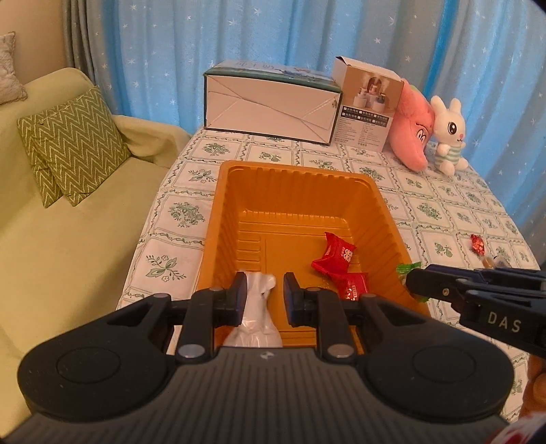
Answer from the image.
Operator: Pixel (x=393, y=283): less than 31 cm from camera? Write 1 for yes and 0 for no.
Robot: 1
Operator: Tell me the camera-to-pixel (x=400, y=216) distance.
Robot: 39.0 cm
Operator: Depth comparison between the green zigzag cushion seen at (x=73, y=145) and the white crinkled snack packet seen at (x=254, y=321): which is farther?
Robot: The green zigzag cushion
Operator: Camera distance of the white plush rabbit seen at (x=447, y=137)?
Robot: 47.3 cm
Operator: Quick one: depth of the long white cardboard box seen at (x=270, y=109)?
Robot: 48.7 cm
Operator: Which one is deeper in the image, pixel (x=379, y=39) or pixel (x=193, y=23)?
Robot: Pixel (x=193, y=23)
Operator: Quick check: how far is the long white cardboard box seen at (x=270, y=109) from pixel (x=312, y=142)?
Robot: 11.6 cm
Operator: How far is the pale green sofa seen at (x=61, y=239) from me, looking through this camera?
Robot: 65.4 cm
